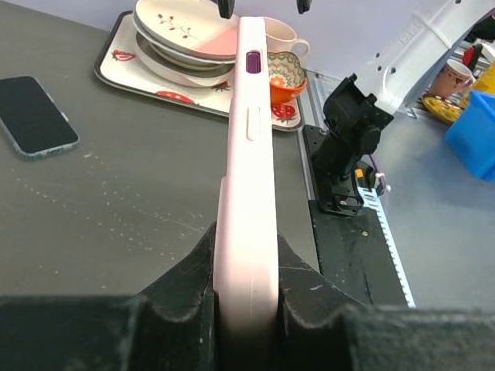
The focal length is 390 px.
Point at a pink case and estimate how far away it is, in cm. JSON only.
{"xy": [247, 262], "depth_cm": 7.9}
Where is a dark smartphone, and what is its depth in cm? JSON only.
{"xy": [38, 127], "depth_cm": 49.1}
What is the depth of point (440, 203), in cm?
67.9
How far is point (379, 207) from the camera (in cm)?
61.6
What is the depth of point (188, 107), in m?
0.633
